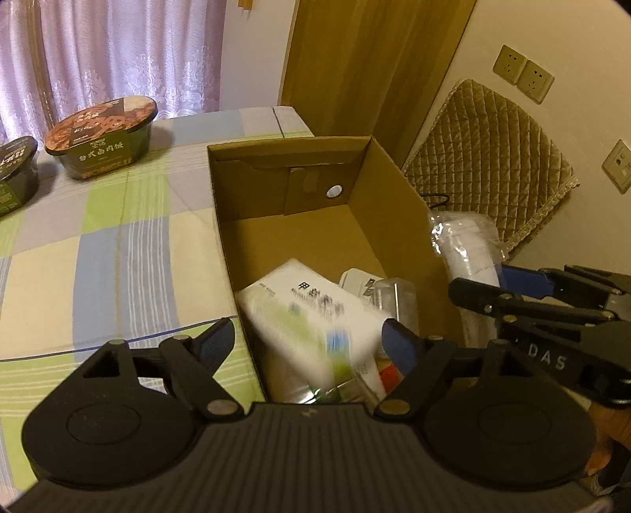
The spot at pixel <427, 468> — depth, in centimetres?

Relative to the camera, the spot at pixel <427, 468> sits at a depth of 4.0 centimetres.

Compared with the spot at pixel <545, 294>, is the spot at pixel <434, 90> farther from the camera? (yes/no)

Yes

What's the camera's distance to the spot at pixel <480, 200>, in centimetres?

Looking through the camera, the spot at pixel <480, 200> is about 66.8 centimetres away.

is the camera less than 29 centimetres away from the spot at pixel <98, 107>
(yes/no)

No

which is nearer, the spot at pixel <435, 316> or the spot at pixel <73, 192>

Measured from the camera, the closer of the spot at pixel <435, 316> and the spot at pixel <73, 192> is the spot at pixel <435, 316>.

